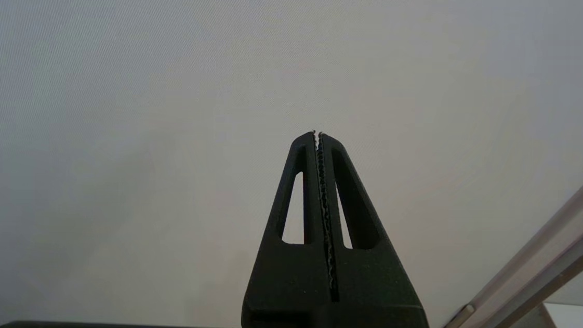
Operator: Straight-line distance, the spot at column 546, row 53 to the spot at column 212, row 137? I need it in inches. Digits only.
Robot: 11.7
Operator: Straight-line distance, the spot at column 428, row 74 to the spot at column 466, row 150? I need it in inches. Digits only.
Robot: 4.4
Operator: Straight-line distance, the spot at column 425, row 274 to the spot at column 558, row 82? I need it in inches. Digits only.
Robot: 13.7
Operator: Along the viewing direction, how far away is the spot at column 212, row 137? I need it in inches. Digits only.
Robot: 12.6
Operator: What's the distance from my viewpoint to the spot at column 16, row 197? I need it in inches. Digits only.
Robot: 14.2
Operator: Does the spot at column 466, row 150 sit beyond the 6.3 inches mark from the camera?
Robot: yes
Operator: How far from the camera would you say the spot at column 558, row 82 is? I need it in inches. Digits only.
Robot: 11.8
